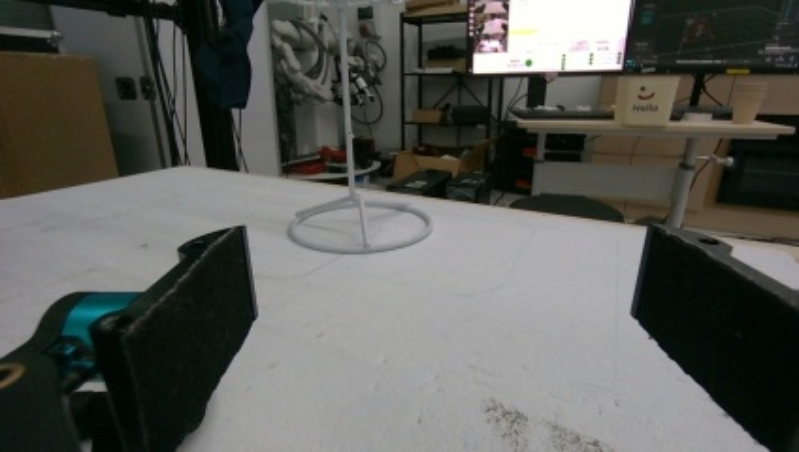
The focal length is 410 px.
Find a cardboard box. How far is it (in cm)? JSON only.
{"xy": [462, 159], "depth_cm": 262.6}
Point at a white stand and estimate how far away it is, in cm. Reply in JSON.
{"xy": [311, 211], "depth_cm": 42.6}
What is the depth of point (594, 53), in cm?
157.2
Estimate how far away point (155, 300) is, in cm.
6.1
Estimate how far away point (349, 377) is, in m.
0.200
